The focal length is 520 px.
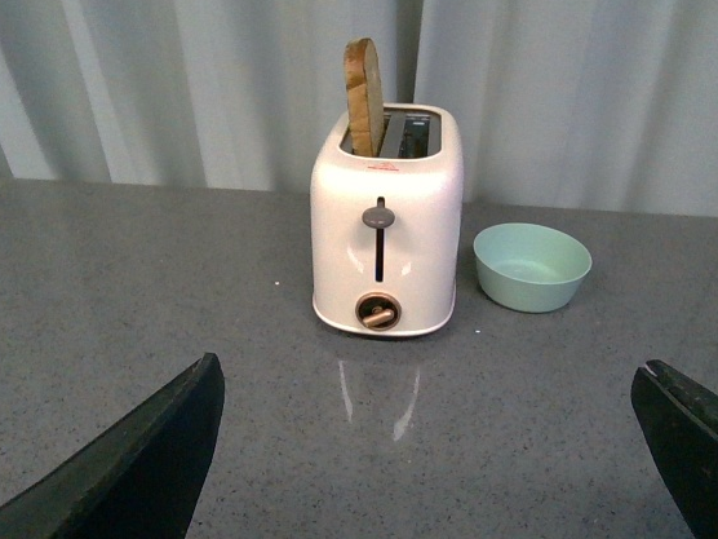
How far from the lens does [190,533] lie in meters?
0.322

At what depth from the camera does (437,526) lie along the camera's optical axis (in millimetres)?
322

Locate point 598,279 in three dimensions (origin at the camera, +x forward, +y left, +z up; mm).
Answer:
(565, -268, -12)

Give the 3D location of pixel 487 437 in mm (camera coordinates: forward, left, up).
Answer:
(381, -96, -125)

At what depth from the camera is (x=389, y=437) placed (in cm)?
38.2

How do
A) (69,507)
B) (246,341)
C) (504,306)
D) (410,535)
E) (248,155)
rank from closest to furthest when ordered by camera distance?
(69,507) → (410,535) → (246,341) → (504,306) → (248,155)

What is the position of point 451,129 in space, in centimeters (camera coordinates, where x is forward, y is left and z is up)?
(48.7, -8.8, 13.3)

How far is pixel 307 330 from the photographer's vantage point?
0.490m

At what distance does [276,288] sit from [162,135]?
1.168ft

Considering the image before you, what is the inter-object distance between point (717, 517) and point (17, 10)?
0.851m

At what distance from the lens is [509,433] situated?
38.4 centimetres

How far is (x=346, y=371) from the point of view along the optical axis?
444 mm

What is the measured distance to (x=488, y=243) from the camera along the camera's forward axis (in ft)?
1.868

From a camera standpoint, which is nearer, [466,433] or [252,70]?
[466,433]

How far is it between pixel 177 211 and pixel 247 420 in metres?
0.407

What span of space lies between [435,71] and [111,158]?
1.583ft

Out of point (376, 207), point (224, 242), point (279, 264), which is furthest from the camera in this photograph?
point (224, 242)

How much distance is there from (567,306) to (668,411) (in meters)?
0.463

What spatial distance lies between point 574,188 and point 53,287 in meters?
0.654

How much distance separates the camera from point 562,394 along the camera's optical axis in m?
0.417

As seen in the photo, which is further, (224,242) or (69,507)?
(224,242)

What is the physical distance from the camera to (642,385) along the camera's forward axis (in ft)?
0.316

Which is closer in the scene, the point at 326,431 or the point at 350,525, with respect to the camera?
the point at 350,525
